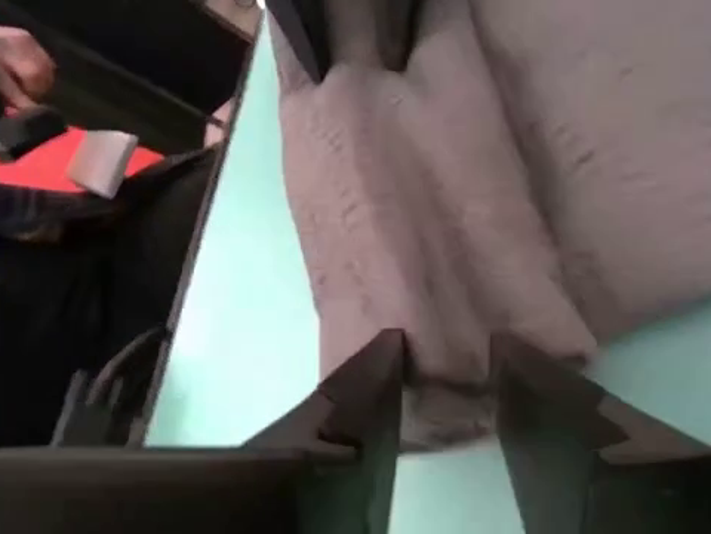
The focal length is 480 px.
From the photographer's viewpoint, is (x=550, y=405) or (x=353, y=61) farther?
(x=353, y=61)

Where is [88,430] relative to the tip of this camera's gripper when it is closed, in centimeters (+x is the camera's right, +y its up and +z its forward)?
(-16.1, -6.8, 15.8)

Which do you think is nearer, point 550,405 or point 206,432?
point 550,405

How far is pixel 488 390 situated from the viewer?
0.105m

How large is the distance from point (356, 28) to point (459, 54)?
0.032m

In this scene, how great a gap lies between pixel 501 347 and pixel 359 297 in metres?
0.038

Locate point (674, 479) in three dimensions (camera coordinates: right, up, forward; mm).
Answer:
(30, -20, 42)

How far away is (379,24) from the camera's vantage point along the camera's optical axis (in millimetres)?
143

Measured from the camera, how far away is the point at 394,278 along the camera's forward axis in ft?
0.360

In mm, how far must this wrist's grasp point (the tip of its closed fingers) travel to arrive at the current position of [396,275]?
20

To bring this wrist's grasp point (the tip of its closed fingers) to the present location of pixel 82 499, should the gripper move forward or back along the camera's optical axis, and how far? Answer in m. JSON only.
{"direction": "back", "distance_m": 0.072}

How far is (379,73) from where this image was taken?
5.65 inches

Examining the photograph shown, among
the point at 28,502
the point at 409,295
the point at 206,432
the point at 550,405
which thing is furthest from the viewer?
the point at 206,432

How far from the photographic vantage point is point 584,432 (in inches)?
2.36

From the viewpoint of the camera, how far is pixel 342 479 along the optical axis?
4.7cm

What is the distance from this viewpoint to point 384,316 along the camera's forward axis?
109mm

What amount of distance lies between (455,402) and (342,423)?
4.9cm

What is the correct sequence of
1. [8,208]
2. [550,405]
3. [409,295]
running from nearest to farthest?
[550,405]
[409,295]
[8,208]

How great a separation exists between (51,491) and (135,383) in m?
0.280

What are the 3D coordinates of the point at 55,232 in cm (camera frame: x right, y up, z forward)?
(-39.7, 4.6, 66.9)

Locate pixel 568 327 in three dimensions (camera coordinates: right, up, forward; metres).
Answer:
(0.052, -0.015, 0.114)

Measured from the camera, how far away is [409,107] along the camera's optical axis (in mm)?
138

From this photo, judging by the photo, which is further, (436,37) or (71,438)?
(71,438)

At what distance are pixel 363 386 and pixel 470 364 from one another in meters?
0.039

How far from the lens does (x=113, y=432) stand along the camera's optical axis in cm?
27.3

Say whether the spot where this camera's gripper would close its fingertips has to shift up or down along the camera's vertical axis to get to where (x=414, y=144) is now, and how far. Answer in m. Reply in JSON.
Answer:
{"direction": "up", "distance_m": 0.053}
